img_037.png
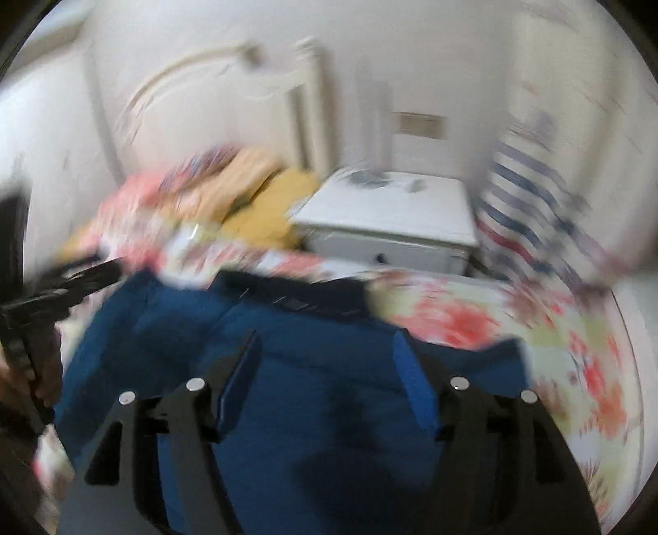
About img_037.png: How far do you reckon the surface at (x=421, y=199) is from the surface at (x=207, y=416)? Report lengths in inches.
The surface at (x=421, y=199) and the surface at (x=207, y=416) are 32.0 inches apart.
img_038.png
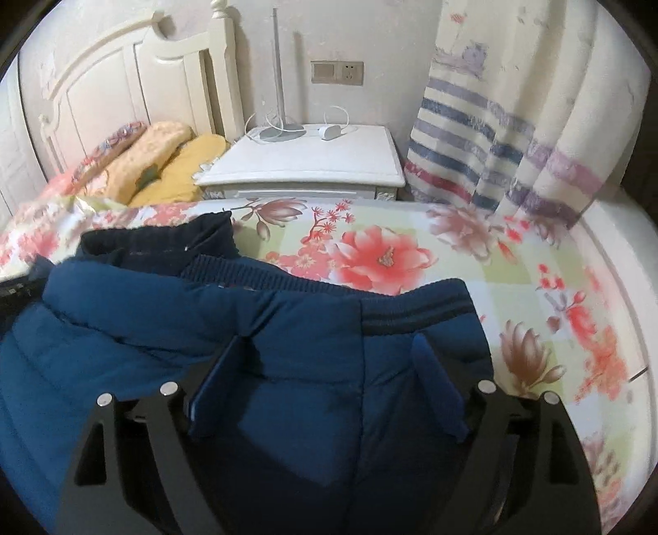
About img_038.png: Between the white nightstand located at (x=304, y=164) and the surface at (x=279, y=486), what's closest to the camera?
Checking the white nightstand located at (x=304, y=164) against the surface at (x=279, y=486), the one with less depth is the surface at (x=279, y=486).
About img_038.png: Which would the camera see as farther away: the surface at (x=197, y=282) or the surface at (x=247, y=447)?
Of the surface at (x=197, y=282) and the surface at (x=247, y=447), the more remote from the camera is the surface at (x=197, y=282).
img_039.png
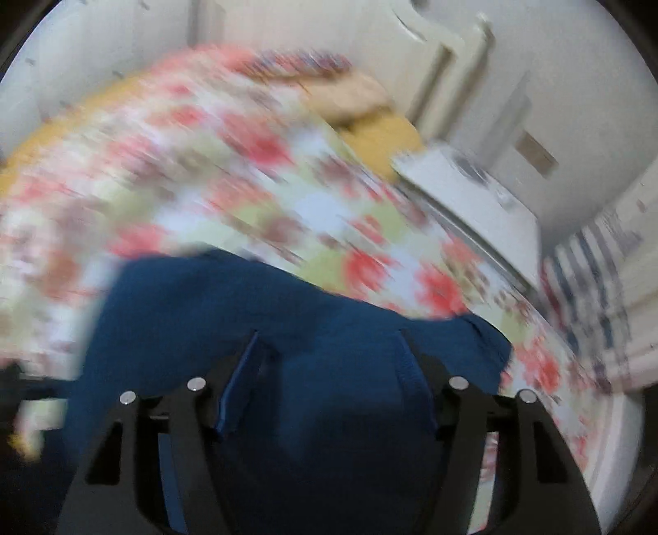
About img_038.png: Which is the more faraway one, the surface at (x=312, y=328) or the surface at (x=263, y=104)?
As for the surface at (x=312, y=328) and the surface at (x=263, y=104), the farther away is the surface at (x=263, y=104).
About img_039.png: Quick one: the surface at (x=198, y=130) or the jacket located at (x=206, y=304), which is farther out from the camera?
Of the two, the jacket located at (x=206, y=304) and the surface at (x=198, y=130), the farther is the surface at (x=198, y=130).
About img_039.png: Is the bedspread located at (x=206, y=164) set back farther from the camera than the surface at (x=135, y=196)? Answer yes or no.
Yes.
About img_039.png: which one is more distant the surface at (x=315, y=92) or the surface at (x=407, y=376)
Of the surface at (x=315, y=92) and the surface at (x=407, y=376), the one sitting further away is the surface at (x=315, y=92).
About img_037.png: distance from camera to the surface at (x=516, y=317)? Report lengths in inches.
The distance between the camera and the surface at (x=516, y=317) comes out to 10.0 inches.
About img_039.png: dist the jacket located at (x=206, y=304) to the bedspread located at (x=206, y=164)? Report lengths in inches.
The real-world distance between the jacket located at (x=206, y=304) and the bedspread located at (x=206, y=164) is approximately 8.9 inches.
